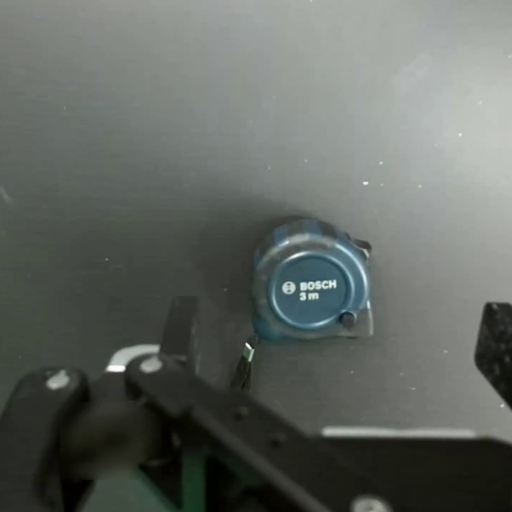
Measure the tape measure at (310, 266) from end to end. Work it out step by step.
True span ≈ 6.1 cm
Edges: (309, 219), (313, 338)
Span in pixels = √((313 - 309)² + (338 - 219)²) = 119 px
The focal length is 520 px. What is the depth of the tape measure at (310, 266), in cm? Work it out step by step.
Distance from the camera = focal length · true span / span in pixels = 520 · 6.1 / 119 = 26.7 cm
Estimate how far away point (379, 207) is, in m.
0.28
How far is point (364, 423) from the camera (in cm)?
31.4
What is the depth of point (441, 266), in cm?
28.7
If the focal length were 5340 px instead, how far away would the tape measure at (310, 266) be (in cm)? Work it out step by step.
Distance from the camera = focal length · true span / span in pixels = 5340 · 6.1 / 119 = 273.7 cm
